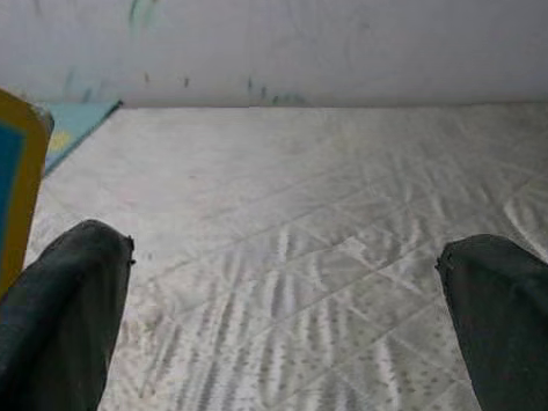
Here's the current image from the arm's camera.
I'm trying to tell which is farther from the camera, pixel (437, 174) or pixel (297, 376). pixel (437, 174)
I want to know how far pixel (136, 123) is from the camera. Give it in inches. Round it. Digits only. 49
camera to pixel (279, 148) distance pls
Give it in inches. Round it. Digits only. 43
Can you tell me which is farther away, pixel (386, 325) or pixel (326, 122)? pixel (326, 122)
